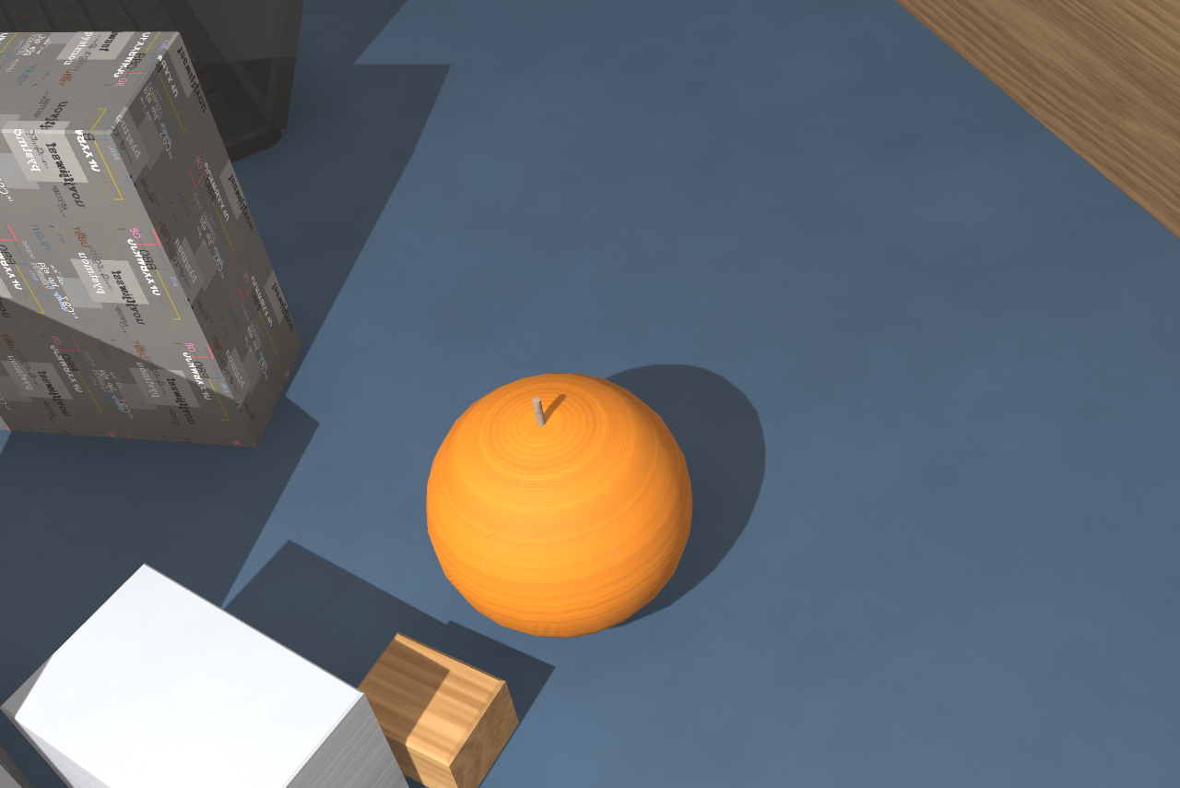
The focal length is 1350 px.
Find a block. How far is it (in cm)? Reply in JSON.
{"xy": [439, 713], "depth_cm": 39.1}
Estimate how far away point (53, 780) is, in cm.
42.3
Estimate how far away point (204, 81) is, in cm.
66.3
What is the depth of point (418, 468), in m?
0.492
